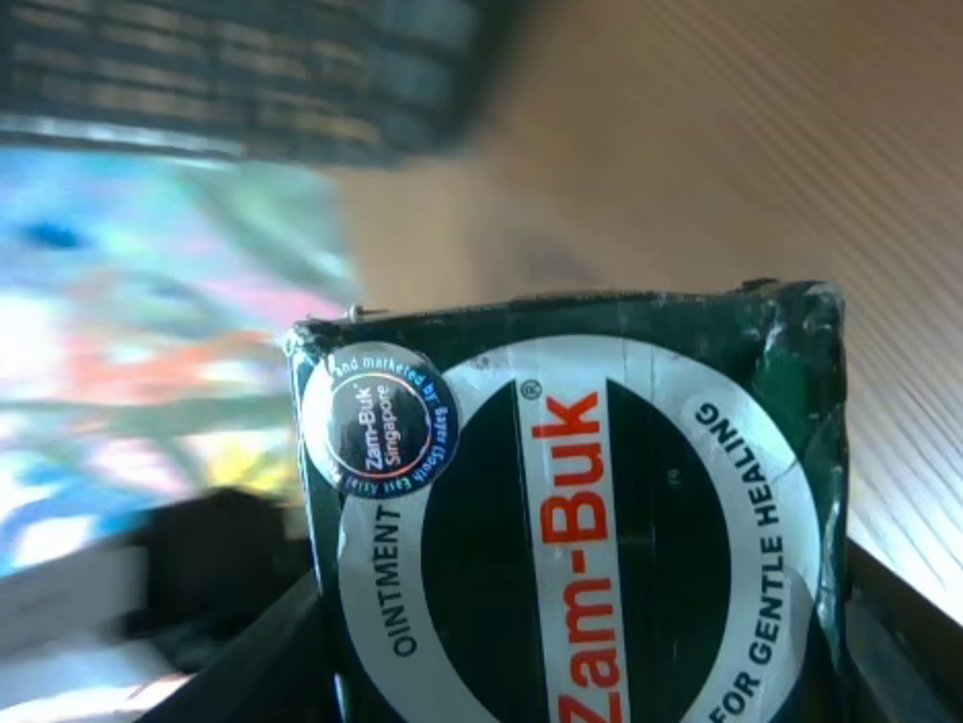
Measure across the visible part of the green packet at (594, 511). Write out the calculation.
Physical size: about 6.0 cm
Edge pixels: (310, 527), (845, 498)
Apparent size = sqrt((845 - 310)^2 + (527 - 498)^2) = 536 px
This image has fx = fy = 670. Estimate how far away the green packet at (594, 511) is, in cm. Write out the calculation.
Depth = focal length * physical size / apparent size = 670 * 6.0 / 536 = 7.5 cm
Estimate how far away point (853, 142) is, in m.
0.198
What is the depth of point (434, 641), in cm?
7.6
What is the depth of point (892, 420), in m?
0.185
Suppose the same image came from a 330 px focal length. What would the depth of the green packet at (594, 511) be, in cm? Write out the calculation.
Depth = focal length * physical size / apparent size = 330 * 6.0 / 536 = 3.7 cm
